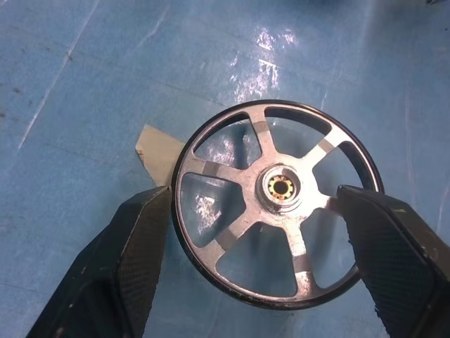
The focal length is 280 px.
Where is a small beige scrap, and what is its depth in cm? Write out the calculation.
Position in the image: (159, 151)
Edge pixels: (149, 174), (164, 133)
Span in the image = √((164 − 149)² + (174 − 133)²) = 44 px
Physical span ≈ 2.1 cm
Depth = focal length × physical span / span in the image = 280 × 2.1 / 44 = 13.4 cm
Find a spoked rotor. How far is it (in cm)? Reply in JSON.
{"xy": [278, 210], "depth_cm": 10.7}
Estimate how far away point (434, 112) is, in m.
0.165
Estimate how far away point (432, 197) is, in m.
0.153
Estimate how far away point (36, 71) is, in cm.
13.1
